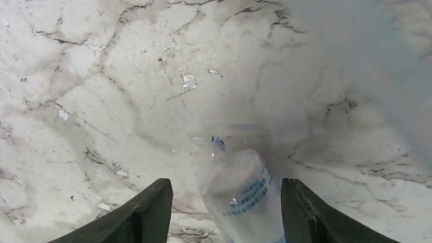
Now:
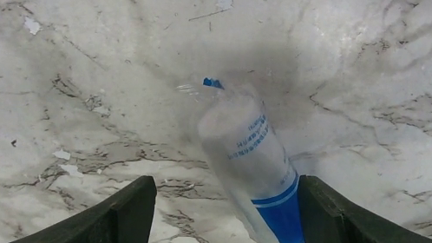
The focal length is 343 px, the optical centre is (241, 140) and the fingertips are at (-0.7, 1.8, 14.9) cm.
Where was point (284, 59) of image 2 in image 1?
[254, 125]
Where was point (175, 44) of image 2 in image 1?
[161, 120]
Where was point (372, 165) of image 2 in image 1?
[377, 221]
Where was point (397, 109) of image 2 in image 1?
[387, 165]
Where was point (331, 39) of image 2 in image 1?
[293, 103]
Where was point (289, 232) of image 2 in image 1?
out of view
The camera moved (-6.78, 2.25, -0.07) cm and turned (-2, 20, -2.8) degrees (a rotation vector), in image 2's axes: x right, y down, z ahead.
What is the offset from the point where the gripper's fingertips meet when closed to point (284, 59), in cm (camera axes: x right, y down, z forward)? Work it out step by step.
In image 1: (254, 125)
Lens distortion: small
Corrected for the turn = (254, 125) rotated by (2, -20, 2.8) degrees = (132, 109)
Disparity in x = 132 - 284 = -152 px
Pixels from centre = 132 - 241 = -109 px
Depth = (focal length * move right - pixels from centre * move ahead) / disparity = (343 * (-6.78) - (-109) * (-0.07)) / (-152) = (-2325.54 - 7.63) / (-152) = -2333.17 / (-152) = 15.3 cm
Right of the camera = (x - centre x) * depth / focal length = (284 - 241) * 15.3 / 343 = 1.9 cm
Down from the camera = (y - centre y) * depth / focal length = (59 - 140) * 15.3 / 343 = -3.6 cm
Offset = (right, down, depth) - fingertips = (1.9, -3.6, 15.3) - (-0.7, 1.8, 14.9) = (2.6, -5.4, 0.4) cm
Between the fingers? no
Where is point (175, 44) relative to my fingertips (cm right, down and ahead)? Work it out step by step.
In image 1: (161, 120)
Lens distortion: small
Corrected for the turn = (161, 120) rotated by (2, -20, 2.8) degrees = (18, 96)
Disparity in x = 18 - 175 = -157 px
Pixels from centre = 18 - 241 = -223 px
Depth = (focal length * move right - pixels from centre * move ahead) / disparity = (343 * (-6.78) - (-223) * (-0.07)) / (-157) = (-2325.54 - 15.61) / (-157) = -2341.15 / (-157) = 14.9 cm
Right of the camera = (x - centre x) * depth / focal length = (175 - 241) * 14.9 / 343 = -2.9 cm
Down from the camera = (y - centre y) * depth / focal length = (44 - 140) * 14.9 / 343 = -4.2 cm
Offset = (right, down, depth) - fingertips = (-2.9, -4.2, 14.9) - (-0.7, 1.8, 14.9) = (-2.2, -6.0, 0.0) cm
Between the fingers? no
